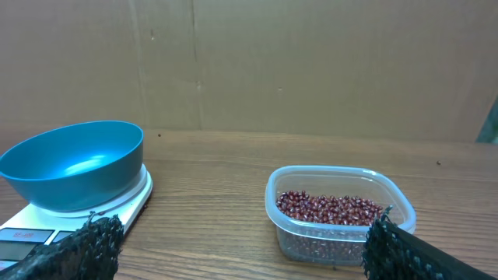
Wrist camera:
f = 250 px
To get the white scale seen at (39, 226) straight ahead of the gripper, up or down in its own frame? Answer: Down.
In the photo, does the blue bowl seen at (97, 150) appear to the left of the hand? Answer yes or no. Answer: Yes.
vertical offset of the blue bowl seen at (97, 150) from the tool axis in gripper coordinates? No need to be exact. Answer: Down: 12 cm.
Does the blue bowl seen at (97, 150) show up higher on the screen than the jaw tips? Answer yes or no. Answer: Yes.
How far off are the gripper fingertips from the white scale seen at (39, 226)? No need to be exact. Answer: 35 cm.
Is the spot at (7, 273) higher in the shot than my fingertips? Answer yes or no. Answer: No.
